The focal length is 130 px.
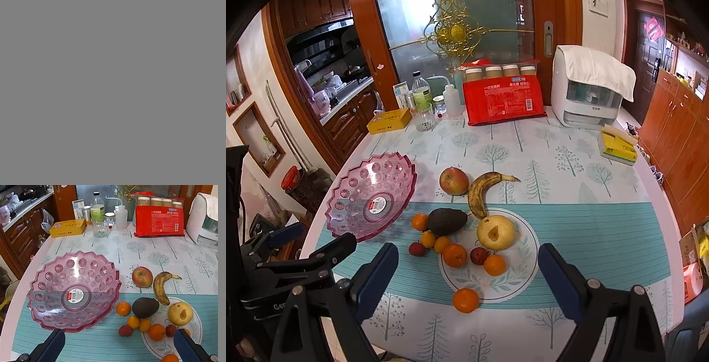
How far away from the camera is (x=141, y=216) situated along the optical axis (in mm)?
544

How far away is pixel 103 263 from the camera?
0.41 meters

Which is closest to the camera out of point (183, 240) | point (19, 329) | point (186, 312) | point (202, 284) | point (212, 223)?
point (186, 312)

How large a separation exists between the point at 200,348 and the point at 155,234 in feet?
1.97

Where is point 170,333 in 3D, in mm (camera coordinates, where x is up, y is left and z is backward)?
(-152, -158, -284)

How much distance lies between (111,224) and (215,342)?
28.23 inches

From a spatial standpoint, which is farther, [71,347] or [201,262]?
[201,262]

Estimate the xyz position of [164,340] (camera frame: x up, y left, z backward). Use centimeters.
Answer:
(-17.6, -14.9, -29.0)

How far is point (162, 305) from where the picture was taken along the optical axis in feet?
1.19

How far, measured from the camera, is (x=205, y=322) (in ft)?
1.02

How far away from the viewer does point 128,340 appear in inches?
11.81

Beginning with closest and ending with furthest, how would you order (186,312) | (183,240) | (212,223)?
(186,312) < (212,223) < (183,240)

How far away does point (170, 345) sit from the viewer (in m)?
0.28

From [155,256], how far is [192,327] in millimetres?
316

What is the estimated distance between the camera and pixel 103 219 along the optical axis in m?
0.66

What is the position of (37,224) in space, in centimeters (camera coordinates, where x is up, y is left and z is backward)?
(71.0, 98.1, -151.5)

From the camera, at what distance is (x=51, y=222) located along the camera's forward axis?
5.864 feet

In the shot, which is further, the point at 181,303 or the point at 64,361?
the point at 181,303

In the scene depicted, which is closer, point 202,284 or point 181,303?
point 181,303

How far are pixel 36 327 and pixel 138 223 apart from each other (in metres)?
0.58

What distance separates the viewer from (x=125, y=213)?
61.4 centimetres

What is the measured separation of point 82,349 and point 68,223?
61.4 cm

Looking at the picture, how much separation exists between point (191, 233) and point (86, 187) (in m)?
0.65
